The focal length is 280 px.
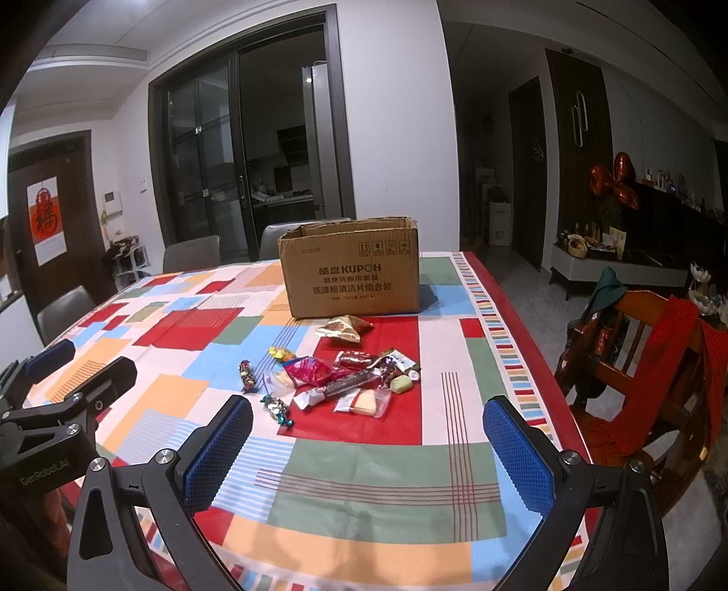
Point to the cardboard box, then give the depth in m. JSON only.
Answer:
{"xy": [350, 268], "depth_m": 0.458}

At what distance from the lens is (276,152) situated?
3311mm

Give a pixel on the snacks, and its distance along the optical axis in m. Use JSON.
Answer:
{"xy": [347, 385], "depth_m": 0.329}

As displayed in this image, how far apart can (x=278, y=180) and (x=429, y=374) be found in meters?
4.186

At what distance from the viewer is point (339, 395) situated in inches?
13.01

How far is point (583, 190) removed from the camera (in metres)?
1.786

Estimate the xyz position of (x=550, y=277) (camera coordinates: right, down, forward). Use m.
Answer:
(1.756, -0.340, 2.282)

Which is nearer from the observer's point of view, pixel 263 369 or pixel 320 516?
pixel 320 516

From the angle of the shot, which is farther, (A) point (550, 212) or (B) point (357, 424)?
(A) point (550, 212)

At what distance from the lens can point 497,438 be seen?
9.3 cm

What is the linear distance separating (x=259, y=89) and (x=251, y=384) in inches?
159.17

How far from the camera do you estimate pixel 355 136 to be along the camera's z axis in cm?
132.7

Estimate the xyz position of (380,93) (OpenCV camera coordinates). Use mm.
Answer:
(67, -1197, 1183)

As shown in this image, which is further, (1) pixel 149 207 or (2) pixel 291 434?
(1) pixel 149 207

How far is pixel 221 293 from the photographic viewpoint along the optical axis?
27.20 inches

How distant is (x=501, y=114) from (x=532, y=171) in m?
1.078

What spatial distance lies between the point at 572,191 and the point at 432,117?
1592 mm

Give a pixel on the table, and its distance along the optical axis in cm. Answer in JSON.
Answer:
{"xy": [373, 491], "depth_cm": 21.6}

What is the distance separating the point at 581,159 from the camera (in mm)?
1653

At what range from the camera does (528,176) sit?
2.502 metres
